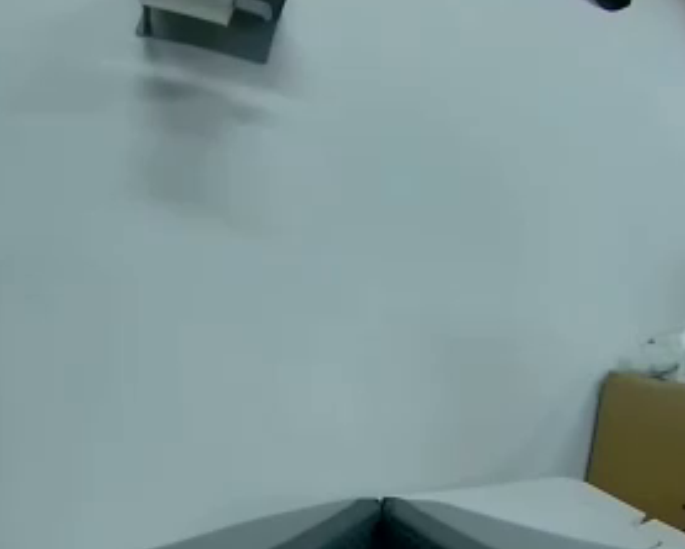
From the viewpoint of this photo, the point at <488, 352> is 565 millimeters away.
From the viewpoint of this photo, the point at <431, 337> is 535 millimeters away.
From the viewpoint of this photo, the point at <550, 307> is 615 millimeters away.
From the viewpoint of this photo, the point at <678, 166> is 830 millimeters away.
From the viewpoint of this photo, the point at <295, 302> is 478 millimeters away.
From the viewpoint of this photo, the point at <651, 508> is 473 millimeters away.
